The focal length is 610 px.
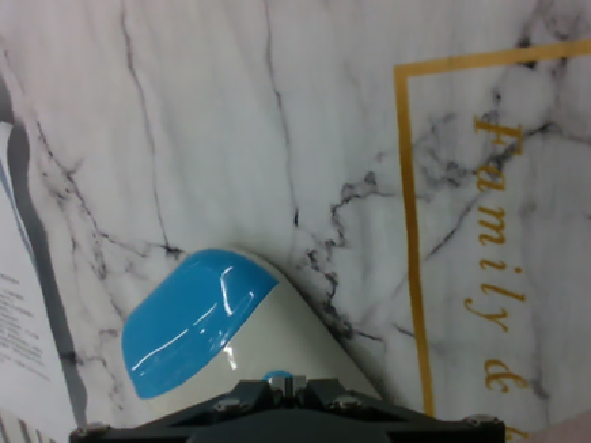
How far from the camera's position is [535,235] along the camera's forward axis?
241 millimetres

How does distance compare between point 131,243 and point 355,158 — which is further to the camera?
point 131,243

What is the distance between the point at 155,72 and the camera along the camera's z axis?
313mm

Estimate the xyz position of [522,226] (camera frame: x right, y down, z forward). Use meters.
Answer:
(0.090, 0.002, 0.242)

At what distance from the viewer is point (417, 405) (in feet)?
1.00

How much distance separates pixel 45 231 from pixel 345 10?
0.27 metres

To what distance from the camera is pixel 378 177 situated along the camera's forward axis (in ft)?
0.88

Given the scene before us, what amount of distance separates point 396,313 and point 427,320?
0.050ft

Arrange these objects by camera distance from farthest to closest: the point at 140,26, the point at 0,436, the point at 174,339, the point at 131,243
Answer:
1. the point at 0,436
2. the point at 131,243
3. the point at 174,339
4. the point at 140,26

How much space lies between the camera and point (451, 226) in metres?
0.26

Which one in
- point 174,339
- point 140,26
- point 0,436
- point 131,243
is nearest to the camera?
point 140,26

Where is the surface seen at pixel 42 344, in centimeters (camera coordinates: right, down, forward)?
(-19.1, 9.3, 46.8)

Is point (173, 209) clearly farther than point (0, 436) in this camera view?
No

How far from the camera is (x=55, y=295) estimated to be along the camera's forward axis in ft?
1.46

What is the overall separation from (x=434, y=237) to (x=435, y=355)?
6.1cm

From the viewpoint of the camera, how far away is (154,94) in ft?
1.04

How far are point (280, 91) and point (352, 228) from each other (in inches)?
2.80

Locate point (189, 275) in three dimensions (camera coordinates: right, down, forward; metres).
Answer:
(-0.057, 0.029, 0.329)

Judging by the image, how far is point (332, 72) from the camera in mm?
260

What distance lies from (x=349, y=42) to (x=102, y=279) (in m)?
0.24

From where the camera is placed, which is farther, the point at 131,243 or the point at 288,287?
the point at 131,243

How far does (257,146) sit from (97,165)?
0.12m

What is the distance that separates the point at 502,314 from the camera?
0.26 m
